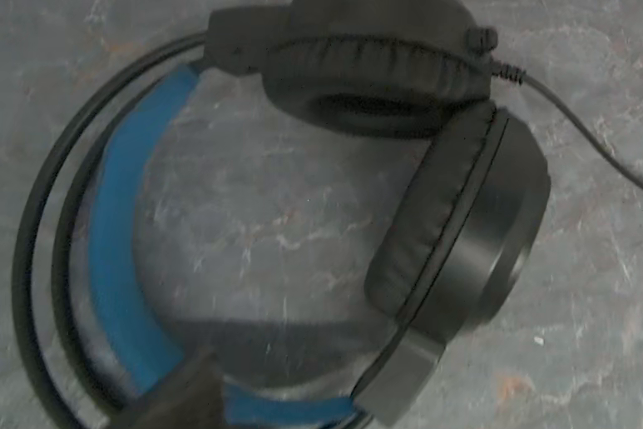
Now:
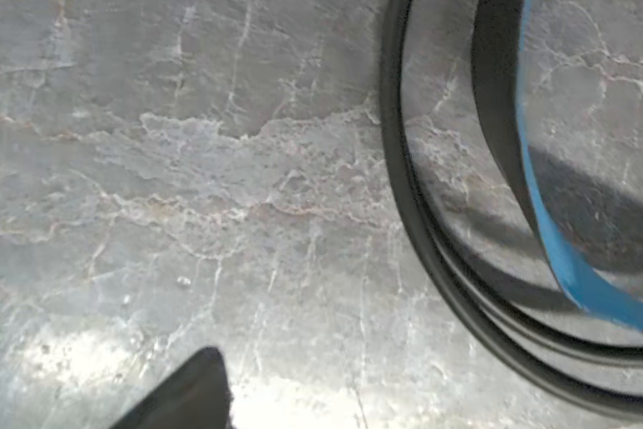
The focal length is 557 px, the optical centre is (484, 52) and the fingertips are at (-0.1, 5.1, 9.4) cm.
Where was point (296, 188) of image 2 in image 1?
out of view
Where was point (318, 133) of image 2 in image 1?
[18, 382]
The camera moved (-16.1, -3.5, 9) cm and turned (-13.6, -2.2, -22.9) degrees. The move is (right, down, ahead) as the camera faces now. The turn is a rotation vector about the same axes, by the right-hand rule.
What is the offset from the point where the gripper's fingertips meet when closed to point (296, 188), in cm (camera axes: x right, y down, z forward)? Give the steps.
Match in image 1: out of view, so can't triangulate
Depth by eye ~ 16.4 cm
Right of the camera ~ -5.5 cm
Down from the camera ~ 3.7 cm
Offset = (right, down, depth) - fingertips = (-5.5, 3.7, 16.4) - (-0.1, 5.1, 9.4) = (-5.4, -1.4, 7.0) cm
Is that point where the fingertips would close? no
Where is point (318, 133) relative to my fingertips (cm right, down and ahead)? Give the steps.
Match in image 1: (18, 382)
Lens distortion: small
Corrected for the turn = (18, 382) rotated by (13.6, 2.2, 22.9) degrees = (24, 43)
Parallax in x = 24 - 318 = -294 px
Pixels from centre = 24 - 484 = -460 px
Depth = (focal length * move right - pixels from centre * move ahead) / parallax = (557 * (-16.1) - (-460) * 9) / (-294) = (-8967.7 - (-4140)) / (-294) = -4827.7 / (-294) = 16.4 cm
Right of the camera ~ -4.9 cm
Down from the camera ~ 2.2 cm
Offset = (right, down, depth) - fingertips = (-4.9, 2.2, 16.4) - (-0.1, 5.1, 9.4) = (-4.8, -2.9, 7.0) cm
Is that point where the fingertips would close? no
